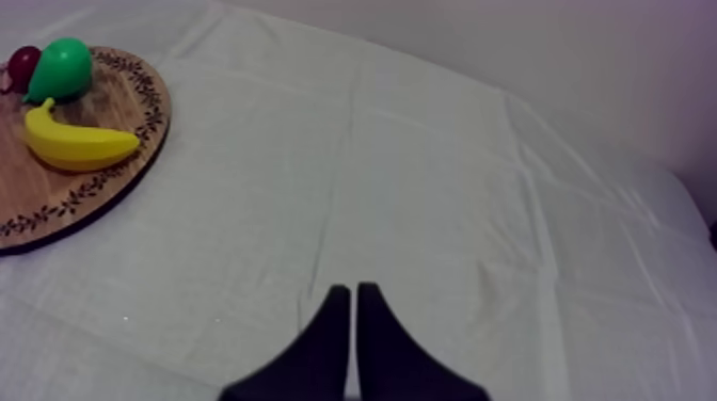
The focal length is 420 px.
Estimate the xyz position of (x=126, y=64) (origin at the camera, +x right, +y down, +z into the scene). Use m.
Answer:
(-0.285, -0.161, 0.404)

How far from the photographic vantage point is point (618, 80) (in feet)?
1.889

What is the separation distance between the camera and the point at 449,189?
0.416 m

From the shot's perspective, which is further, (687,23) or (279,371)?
(687,23)

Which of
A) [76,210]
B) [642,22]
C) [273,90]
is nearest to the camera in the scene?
[76,210]

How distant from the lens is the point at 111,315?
0.237 meters

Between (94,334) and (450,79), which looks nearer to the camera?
(94,334)

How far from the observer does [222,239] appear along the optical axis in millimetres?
305

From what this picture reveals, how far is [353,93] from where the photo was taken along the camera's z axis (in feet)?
1.617

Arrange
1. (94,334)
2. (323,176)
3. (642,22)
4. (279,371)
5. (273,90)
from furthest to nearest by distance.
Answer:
(642,22) > (273,90) > (323,176) > (94,334) > (279,371)

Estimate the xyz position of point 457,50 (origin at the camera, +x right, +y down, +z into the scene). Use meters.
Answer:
(0.132, -0.231, 0.595)

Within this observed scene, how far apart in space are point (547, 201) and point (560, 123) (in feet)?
0.725

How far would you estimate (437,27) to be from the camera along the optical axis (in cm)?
57.7

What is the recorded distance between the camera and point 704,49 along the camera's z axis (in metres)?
0.515

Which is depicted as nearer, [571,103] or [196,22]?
[196,22]

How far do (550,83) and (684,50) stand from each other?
0.882 feet

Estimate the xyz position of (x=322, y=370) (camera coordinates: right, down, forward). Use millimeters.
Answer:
(-8, 28, 65)

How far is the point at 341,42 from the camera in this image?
1.902 feet

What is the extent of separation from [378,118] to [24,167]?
38.0cm

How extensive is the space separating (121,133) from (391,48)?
1.378ft

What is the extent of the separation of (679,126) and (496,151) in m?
0.444

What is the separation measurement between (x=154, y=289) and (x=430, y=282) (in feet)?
0.696

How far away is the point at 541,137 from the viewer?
554 millimetres
